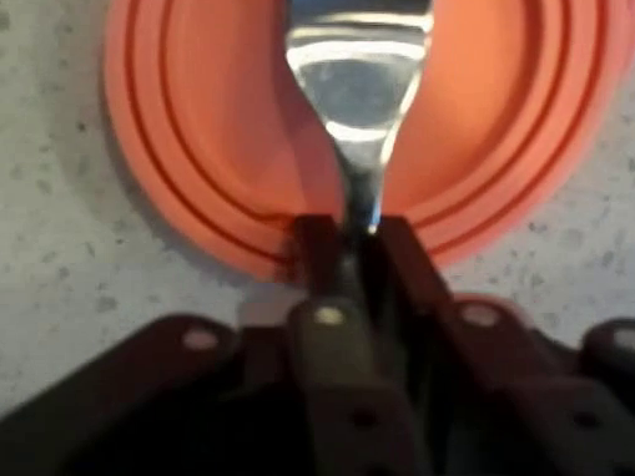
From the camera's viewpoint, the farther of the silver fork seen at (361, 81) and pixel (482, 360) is the silver fork seen at (361, 81).
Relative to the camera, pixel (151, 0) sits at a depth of 15.5 cm.
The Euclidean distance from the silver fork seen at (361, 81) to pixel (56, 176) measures 6.0 cm.
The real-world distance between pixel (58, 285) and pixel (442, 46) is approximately 8.7 cm.
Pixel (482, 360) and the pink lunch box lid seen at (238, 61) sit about 7.3 cm from each other.
